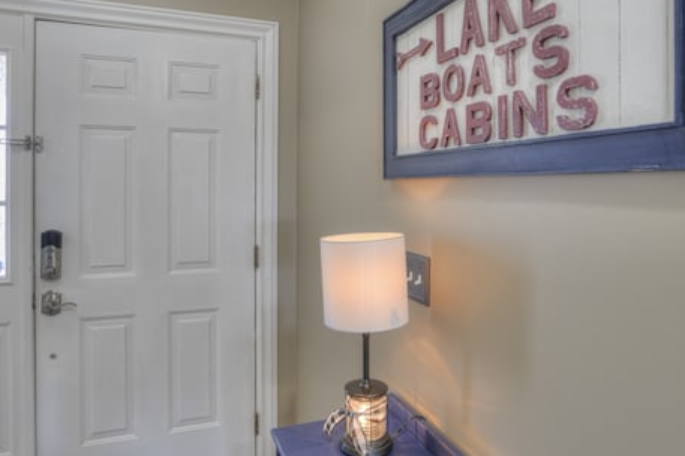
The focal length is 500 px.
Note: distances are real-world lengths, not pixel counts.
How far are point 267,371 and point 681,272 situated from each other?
6.34 ft

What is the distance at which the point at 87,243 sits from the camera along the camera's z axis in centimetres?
204

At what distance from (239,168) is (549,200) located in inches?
62.8

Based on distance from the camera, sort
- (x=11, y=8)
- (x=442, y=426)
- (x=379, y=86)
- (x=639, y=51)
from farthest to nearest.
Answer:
1. (x=11, y=8)
2. (x=379, y=86)
3. (x=442, y=426)
4. (x=639, y=51)

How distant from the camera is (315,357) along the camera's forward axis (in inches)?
82.2

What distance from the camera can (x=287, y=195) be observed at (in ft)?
7.54

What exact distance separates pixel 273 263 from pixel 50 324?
93 centimetres

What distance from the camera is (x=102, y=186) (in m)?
2.03

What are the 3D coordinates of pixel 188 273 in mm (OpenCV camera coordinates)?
(-676, 195, 2183)

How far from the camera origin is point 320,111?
1.97 meters

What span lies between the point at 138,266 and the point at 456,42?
5.33 feet

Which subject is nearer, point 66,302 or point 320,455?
point 320,455

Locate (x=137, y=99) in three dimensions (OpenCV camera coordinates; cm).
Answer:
(-87, -54, 205)

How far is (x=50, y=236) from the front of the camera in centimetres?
197

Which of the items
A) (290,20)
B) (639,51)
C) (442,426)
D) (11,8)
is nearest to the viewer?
(639,51)

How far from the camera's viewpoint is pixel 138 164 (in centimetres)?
207

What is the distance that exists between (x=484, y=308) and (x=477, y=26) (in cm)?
59

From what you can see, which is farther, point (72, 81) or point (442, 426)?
point (72, 81)

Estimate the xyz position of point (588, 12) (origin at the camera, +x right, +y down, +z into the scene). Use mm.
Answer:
(387, -340, 759)

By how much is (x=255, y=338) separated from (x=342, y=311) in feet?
4.30

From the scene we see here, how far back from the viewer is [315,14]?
2003mm

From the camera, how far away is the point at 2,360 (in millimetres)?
1966

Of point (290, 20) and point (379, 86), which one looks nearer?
point (379, 86)
